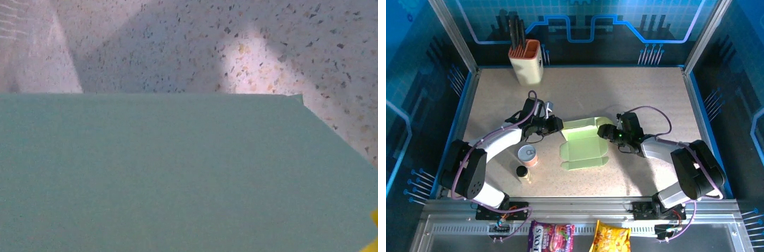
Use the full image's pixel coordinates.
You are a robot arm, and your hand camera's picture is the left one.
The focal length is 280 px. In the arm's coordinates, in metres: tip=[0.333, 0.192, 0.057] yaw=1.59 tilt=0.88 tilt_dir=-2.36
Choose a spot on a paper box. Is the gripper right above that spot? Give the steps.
Paper box: at (171, 176)
Going straight down, the gripper lands at: (290, 184)
Offset right in the image ~ 0.006 m, after correcting for the viewing angle (in raw pixels, the point is left of the landing spot)
Offset up in the image ~ 0.013 m
Image right, in the arm's axes = (cos(yaw), sin(yaw)) = (cos(1.59), sin(1.59)) = (-0.019, 1.000)
Image up, in the arm's axes = (-sin(yaw), cos(yaw)) = (-1.000, -0.019)
Move = offset right * image right + offset up * image up = 0.006 * (-0.019, 1.000) + 0.013 * (-1.000, -0.019) = (-0.013, 0.006) m
Goal = tip + move = (0.333, 0.192) + (-0.013, 0.006) = (0.320, 0.198) m
Distance to move = sqrt((-0.013)**2 + 0.006**2) = 0.014 m
Lined up (within 0.02 m)? 0.014 < 0.02, so yes
